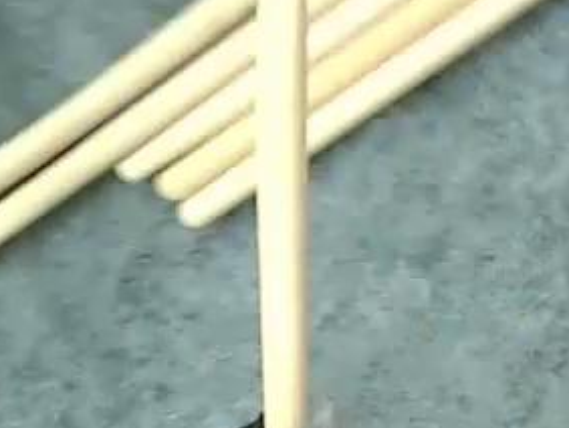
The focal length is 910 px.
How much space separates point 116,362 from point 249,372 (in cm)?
2.6

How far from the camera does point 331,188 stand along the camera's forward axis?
0.526 ft

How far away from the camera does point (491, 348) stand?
0.174 m

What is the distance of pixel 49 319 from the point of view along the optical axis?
0.169 metres

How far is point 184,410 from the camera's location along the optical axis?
7.02 inches

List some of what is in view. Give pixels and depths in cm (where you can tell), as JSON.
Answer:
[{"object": "loose chopsticks", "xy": [434, 11], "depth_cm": 14.5}, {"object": "single chopstick", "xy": [281, 132]}]

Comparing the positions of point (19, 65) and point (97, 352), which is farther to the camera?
point (97, 352)

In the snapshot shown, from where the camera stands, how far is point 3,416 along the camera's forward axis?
178 millimetres

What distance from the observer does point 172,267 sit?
0.166 meters

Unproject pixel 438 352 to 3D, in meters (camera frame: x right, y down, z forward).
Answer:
(0.030, 0.027, 0.174)

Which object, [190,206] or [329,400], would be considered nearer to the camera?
[190,206]

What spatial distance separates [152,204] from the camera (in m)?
0.161

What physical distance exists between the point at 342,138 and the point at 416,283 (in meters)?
0.032

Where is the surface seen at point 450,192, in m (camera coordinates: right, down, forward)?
(0.029, -0.004, 0.161)

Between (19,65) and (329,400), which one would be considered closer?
(19,65)

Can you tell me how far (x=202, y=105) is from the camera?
150 mm

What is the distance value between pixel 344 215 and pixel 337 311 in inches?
0.78

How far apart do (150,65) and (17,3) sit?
0.072ft
